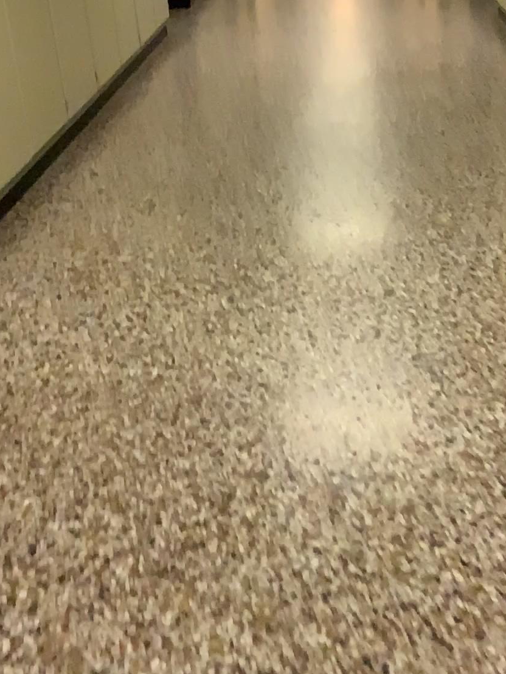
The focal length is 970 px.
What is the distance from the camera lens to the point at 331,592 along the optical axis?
6.39ft

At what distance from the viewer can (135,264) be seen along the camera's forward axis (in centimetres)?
347

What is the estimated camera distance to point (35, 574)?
6.83 feet

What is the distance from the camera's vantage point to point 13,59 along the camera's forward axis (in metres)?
4.08

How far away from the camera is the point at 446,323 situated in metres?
2.90

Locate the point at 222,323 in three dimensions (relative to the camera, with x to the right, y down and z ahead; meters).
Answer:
(-0.09, -0.04, 3.02)

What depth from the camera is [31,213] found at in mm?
4024

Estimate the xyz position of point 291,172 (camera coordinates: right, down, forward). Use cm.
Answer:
(17, -72, 425)

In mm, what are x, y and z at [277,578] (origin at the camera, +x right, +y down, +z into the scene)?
(51, 488, 2000)

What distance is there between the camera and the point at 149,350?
2901mm

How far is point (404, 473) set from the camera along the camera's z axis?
7.45ft

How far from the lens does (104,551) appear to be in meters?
2.12

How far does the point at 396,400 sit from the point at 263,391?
0.36m

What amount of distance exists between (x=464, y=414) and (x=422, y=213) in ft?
4.68
